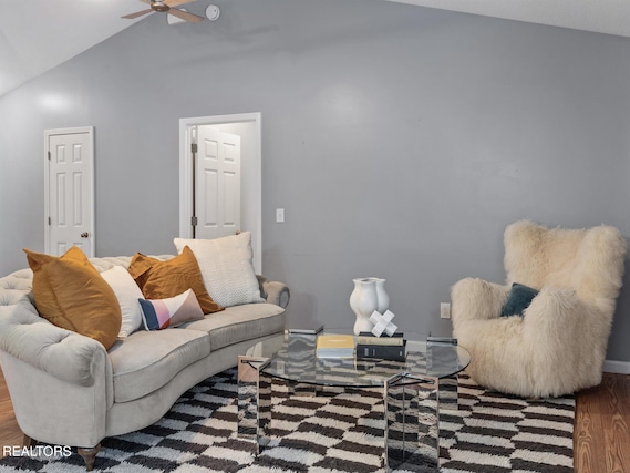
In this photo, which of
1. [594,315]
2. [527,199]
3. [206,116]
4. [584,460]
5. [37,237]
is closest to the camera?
[584,460]

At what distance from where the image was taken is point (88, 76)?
221 inches

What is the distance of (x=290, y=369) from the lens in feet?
8.31

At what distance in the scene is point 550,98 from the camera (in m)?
4.02

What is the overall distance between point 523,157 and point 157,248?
3252mm

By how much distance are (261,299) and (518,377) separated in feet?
5.74

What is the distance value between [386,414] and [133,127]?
4108 millimetres

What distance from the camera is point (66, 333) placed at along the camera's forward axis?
235 centimetres

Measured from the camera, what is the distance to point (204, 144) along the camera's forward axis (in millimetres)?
5426

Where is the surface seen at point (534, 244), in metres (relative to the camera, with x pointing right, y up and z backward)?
(1.47, -0.05, -3.86)

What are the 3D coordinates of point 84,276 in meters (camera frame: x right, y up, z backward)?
(-1.03, -0.18, -2.62)

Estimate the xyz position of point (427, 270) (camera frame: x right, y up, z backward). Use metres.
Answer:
(0.86, -0.26, -4.38)

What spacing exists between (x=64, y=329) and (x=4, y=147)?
4.58m

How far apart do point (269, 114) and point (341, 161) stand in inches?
30.0

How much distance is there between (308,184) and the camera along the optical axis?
15.6 ft

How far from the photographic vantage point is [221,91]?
5.04 metres

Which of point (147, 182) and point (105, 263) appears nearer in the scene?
point (105, 263)

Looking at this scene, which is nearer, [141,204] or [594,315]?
[594,315]

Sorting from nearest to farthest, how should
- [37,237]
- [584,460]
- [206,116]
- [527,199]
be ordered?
[584,460]
[527,199]
[206,116]
[37,237]

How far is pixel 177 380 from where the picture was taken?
9.26 ft

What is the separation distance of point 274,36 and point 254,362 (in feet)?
10.4

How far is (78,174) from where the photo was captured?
5735mm

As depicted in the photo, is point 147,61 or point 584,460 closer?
point 584,460
